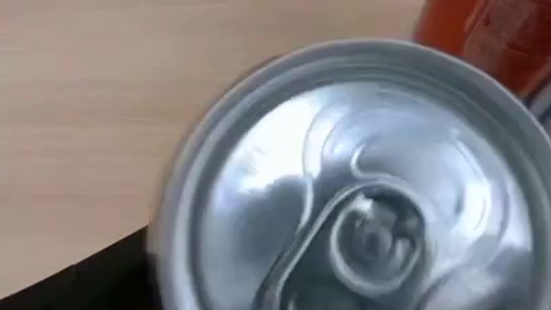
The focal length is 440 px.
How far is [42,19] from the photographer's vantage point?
0.238 metres

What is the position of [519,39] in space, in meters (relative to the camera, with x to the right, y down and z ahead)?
(0.085, -0.040, 0.149)

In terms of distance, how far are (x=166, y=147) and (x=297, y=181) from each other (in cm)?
15.2

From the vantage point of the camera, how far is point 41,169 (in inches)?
8.16

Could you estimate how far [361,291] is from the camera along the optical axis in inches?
2.45

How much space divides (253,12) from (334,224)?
0.630ft

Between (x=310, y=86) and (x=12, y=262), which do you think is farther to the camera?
(x=12, y=262)

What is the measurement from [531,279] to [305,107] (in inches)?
1.71

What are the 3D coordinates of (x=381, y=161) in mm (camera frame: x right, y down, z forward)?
(16, 1, 67)

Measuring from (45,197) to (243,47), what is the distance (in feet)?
0.390

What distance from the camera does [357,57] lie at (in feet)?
0.238

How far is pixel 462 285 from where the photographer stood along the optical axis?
6.3 centimetres

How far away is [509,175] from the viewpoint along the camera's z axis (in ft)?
0.217

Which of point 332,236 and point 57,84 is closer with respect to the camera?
point 332,236

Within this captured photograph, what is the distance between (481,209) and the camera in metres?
0.065

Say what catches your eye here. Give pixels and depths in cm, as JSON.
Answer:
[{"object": "silver Diet Coke can", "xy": [369, 214], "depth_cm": 6.4}]

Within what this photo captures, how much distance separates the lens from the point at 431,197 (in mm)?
65
